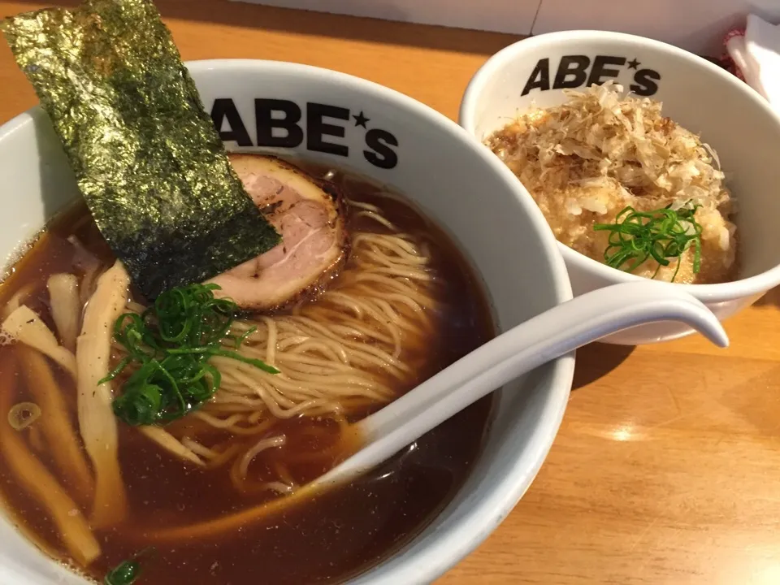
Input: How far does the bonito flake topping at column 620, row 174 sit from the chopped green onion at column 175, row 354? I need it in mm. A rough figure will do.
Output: 182
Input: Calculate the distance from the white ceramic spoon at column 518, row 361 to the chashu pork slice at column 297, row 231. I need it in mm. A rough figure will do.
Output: 111
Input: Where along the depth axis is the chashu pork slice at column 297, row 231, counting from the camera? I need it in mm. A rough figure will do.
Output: 342
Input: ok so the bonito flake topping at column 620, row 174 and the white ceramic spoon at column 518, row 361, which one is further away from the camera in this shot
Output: bonito flake topping
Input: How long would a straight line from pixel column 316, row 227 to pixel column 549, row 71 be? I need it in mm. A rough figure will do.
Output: 125
